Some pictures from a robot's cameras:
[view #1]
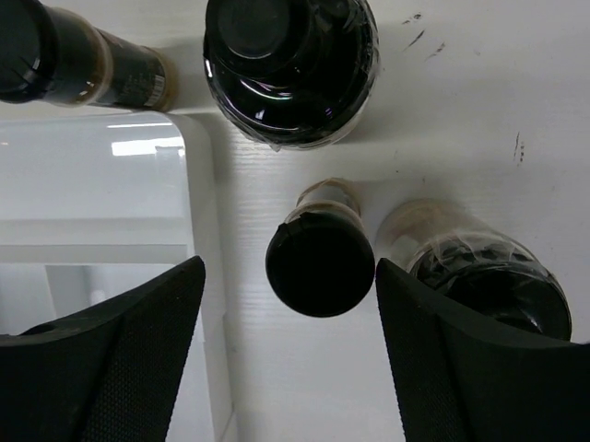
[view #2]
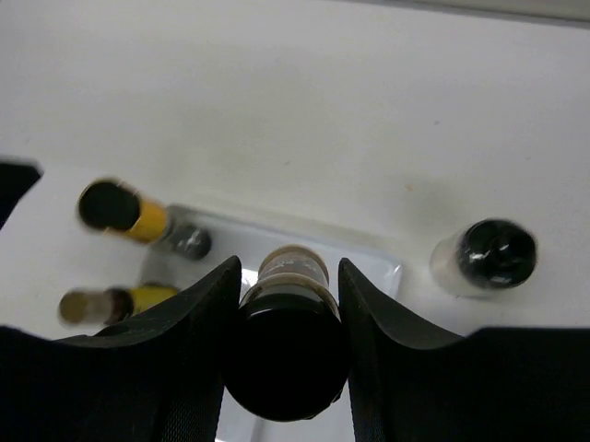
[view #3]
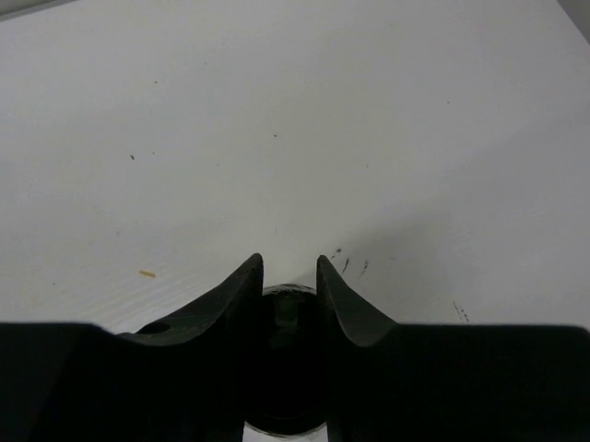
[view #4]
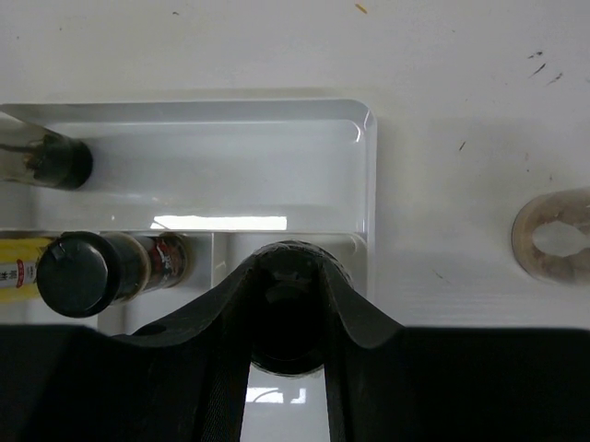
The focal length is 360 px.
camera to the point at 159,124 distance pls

It's 11.0 inches away.

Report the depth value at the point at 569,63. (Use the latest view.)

It's about 10.4 inches away.

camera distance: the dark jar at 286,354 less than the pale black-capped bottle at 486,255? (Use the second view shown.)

Yes.

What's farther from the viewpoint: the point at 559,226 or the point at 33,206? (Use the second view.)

The point at 33,206, by depth.

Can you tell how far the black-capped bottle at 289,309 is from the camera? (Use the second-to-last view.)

It's roughly 5.0 inches from the lens.

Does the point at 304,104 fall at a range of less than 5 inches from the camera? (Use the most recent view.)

No.

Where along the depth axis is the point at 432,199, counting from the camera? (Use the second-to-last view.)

I'd estimate 11.0 inches.

